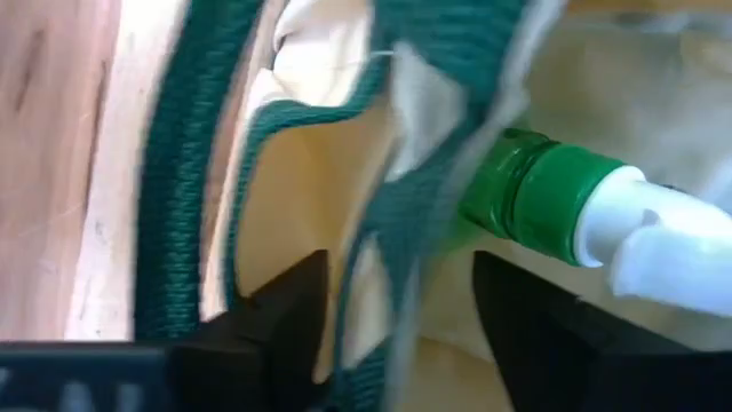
Input: Next: pixel (29, 253) or pixel (289, 357), which is closer to the camera?
Output: pixel (289, 357)
Input: I need to know: is pixel (572, 159) nearer the camera than pixel (36, 226) is?
Output: Yes
Input: If I'm looking through this camera, how far away is pixel (260, 357) (millimeters)? Digits only.
Output: 56
Input: How far into the scene is pixel (49, 102), counting from the camera (millimeters)? Digits only.
Output: 115
Input: the depth at pixel (63, 269) (millimeters)? Digits only.
Output: 127
